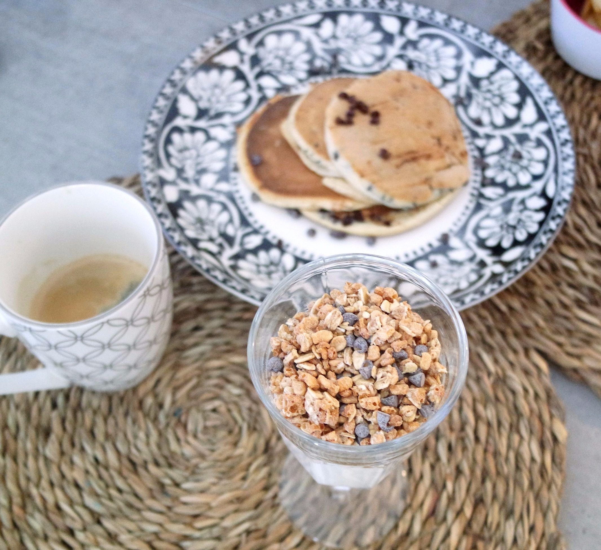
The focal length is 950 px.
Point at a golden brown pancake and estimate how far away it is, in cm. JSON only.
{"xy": [380, 217], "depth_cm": 54.4}
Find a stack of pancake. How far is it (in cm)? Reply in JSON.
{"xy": [356, 154], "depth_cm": 53.9}
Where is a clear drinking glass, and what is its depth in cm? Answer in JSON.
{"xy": [351, 470], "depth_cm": 42.2}
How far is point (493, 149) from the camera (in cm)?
57.2
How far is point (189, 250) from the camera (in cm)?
51.2
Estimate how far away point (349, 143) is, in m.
0.541
